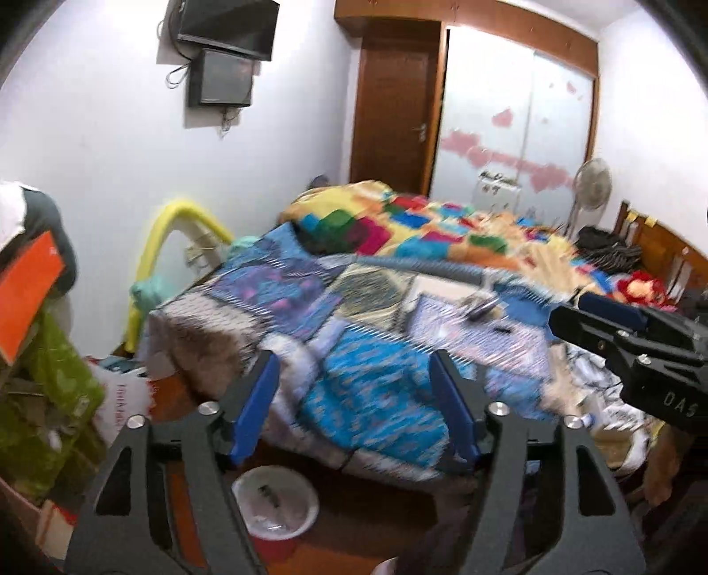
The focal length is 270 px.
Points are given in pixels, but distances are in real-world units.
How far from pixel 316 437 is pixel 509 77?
2690 mm

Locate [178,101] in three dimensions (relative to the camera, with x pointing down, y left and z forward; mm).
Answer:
(-791, 756, 780)

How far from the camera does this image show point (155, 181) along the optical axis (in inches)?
33.15

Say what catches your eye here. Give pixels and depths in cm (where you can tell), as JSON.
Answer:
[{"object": "white-lined red bin", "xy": [274, 509], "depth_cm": 50.1}, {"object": "bed", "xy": [376, 398], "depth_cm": 41.4}, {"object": "orange box", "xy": [27, 296]}]

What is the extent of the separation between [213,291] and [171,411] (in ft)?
1.900

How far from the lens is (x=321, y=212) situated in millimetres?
928

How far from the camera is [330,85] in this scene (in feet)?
6.751

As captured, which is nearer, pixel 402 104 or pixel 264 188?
pixel 264 188

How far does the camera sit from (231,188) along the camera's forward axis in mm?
1346

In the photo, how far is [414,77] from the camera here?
2.208 meters

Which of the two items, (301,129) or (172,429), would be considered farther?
(301,129)

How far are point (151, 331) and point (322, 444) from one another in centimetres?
41.8

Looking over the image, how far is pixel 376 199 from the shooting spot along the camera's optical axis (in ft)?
3.560

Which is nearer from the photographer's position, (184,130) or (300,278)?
(300,278)

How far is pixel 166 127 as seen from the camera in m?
0.783

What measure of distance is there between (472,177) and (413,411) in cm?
221.0

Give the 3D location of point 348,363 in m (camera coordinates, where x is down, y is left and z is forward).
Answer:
(0.129, 0.011, 0.436)

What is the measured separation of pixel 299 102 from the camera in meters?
1.702
